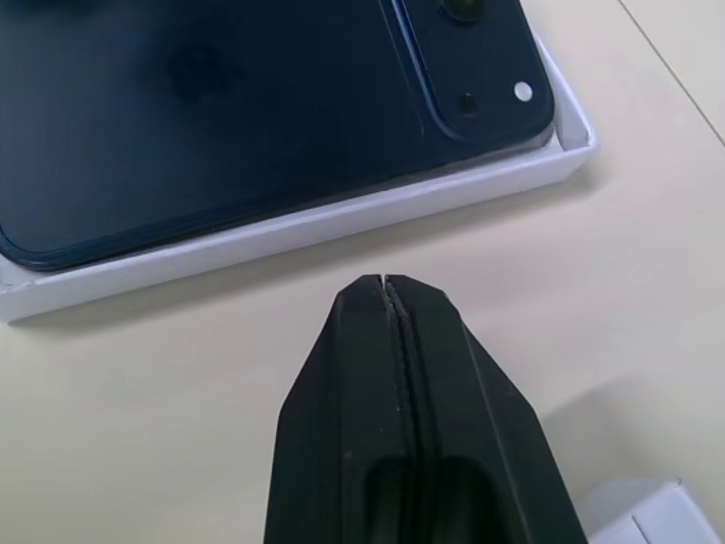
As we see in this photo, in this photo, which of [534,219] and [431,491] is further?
[534,219]

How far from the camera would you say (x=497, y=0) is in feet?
0.564

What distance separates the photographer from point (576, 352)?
6.92 inches

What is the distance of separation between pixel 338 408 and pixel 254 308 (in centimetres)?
9.9

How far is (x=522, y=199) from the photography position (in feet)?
0.617

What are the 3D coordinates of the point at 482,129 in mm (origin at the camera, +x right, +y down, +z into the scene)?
(36, -43, 163)

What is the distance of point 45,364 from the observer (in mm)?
144

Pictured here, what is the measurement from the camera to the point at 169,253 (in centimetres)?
13.5

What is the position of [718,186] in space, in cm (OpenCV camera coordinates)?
(13.4, -3.3, 20.8)

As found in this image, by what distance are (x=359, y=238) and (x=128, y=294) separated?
0.071 m

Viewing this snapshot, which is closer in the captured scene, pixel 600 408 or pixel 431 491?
pixel 431 491

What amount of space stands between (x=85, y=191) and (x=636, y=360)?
0.171m

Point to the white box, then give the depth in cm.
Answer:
(317,223), 15.4 cm

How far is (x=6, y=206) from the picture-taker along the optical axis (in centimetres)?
12.5

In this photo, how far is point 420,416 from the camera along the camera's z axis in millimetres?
63

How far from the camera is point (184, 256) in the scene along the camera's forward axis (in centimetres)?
13.9

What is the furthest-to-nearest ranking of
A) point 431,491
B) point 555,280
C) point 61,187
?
point 555,280 > point 61,187 > point 431,491

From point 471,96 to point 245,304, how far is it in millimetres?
92
